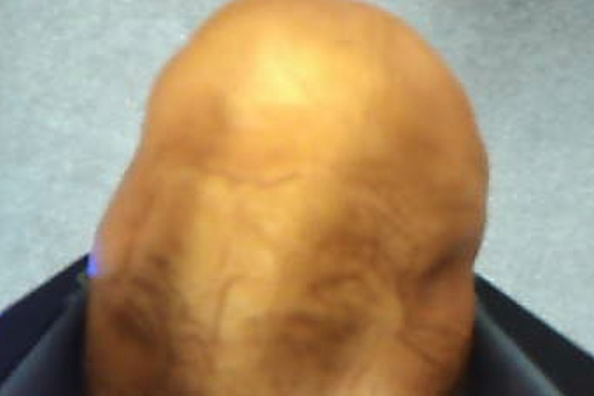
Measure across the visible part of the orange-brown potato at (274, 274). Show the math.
Real size ≈ 4.9 cm
Opposite edges: (95, 253), (474, 299)
Apparent size = √((474 - 95)² + (299 - 253)²) = 382 px
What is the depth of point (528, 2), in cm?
29.3
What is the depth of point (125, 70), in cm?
30.4
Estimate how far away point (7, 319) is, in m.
0.102
